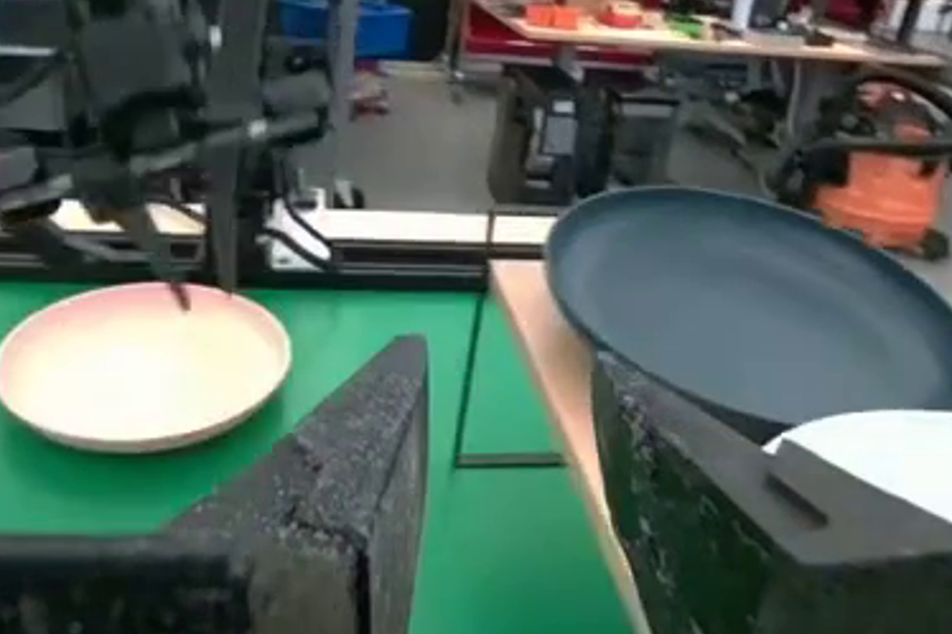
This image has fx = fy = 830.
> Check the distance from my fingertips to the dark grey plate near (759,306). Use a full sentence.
The dark grey plate near (759,306) sits 337 mm from the gripper's fingertips.
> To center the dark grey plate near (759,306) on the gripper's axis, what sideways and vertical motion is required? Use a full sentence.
The sideways and vertical offset from the gripper's axis to the dark grey plate near (759,306) is 157 mm to the right and 126 mm down.
